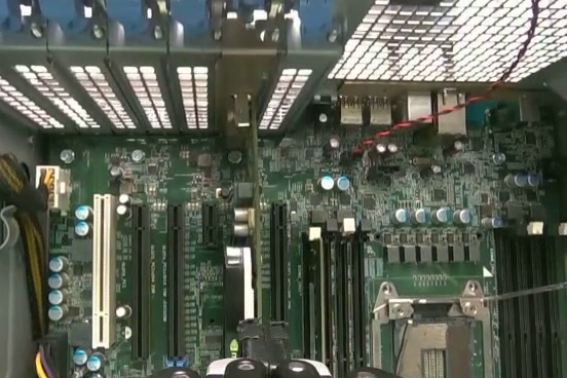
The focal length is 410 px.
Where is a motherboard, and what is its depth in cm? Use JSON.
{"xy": [375, 267], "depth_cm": 24.8}
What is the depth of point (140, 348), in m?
0.234
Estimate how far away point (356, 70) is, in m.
0.207
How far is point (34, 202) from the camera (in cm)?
18.3
